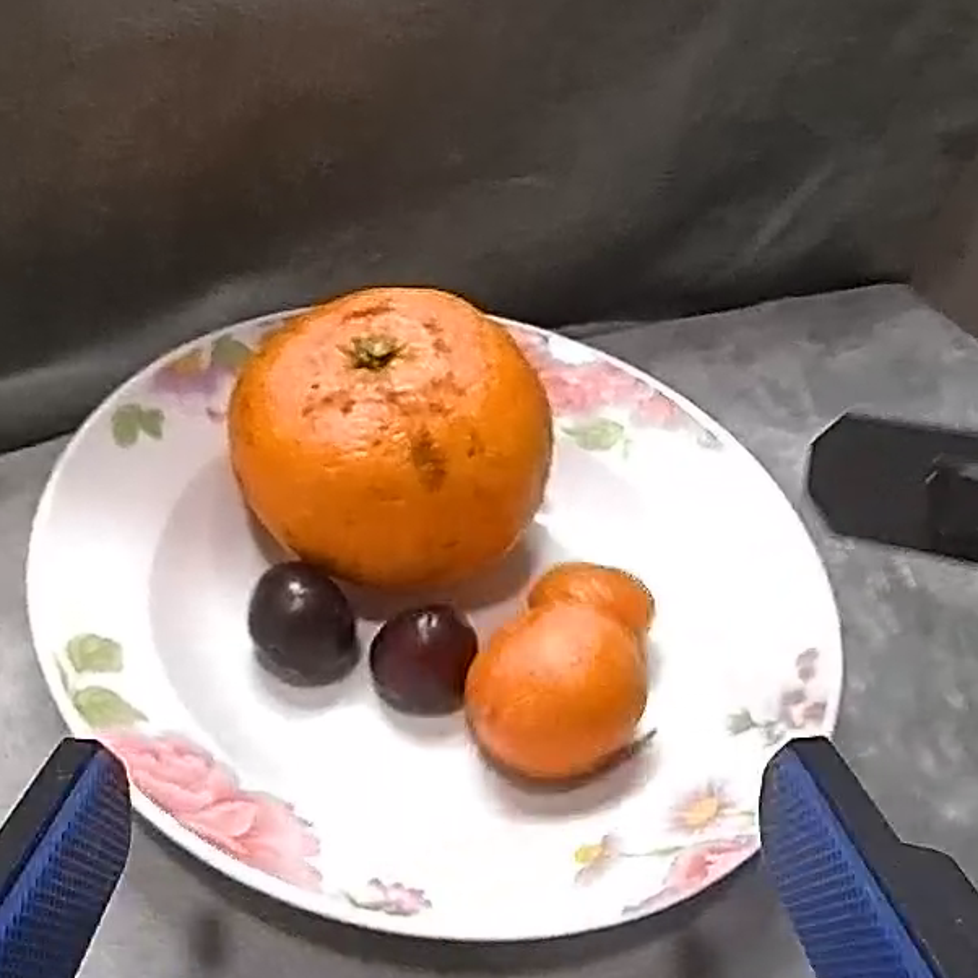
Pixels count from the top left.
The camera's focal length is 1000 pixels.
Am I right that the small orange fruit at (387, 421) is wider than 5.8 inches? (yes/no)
No.
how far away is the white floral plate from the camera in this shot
Approximately 7.2 inches.
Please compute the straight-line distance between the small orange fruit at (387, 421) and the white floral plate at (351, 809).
Approximately 3.0 inches.
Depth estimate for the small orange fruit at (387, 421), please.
Approximately 7.9 inches.
